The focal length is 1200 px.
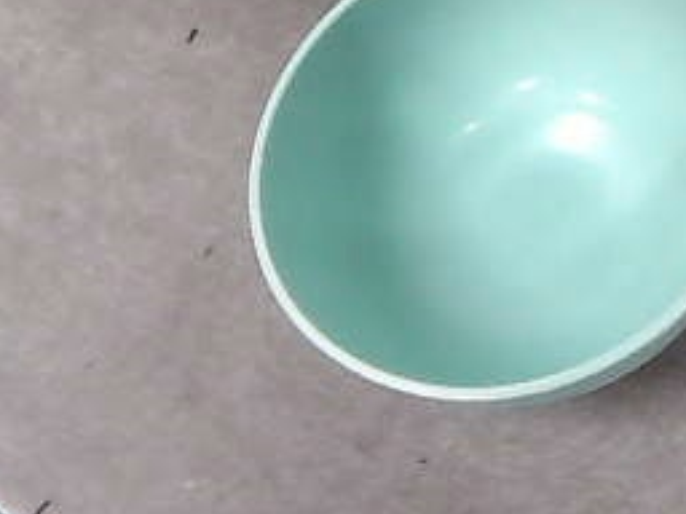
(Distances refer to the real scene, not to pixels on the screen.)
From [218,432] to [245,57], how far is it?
12.2 centimetres

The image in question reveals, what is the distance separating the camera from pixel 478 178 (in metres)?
0.34

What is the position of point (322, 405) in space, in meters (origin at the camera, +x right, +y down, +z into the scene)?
(-0.006, 0.041, 0.332)

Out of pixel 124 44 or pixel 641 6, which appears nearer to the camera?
pixel 641 6

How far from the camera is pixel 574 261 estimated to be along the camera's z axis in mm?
321

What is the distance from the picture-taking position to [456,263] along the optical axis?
0.33m

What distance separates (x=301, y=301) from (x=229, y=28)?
136 millimetres

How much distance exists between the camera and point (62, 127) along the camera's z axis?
15.83 inches

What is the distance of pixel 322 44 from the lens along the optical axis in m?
0.31

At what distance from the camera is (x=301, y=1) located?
38.7 centimetres

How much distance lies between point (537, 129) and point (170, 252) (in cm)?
11.6

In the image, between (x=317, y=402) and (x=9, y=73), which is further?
(x=9, y=73)

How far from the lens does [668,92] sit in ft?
1.02

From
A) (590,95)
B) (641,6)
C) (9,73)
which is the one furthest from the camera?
(9,73)

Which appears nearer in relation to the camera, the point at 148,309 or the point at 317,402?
the point at 317,402

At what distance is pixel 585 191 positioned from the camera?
32.6 cm

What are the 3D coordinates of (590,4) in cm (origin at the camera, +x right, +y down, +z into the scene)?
(6.2, -6.3, 30.8)

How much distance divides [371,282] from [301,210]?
0.086ft

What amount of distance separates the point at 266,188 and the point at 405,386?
0.218ft

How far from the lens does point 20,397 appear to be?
1.205 ft

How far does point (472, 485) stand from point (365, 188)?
84 mm

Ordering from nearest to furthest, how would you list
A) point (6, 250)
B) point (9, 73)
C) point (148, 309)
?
point (148, 309) < point (6, 250) < point (9, 73)

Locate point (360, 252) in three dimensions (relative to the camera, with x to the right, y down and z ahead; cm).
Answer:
(0.5, -0.1, 31.8)
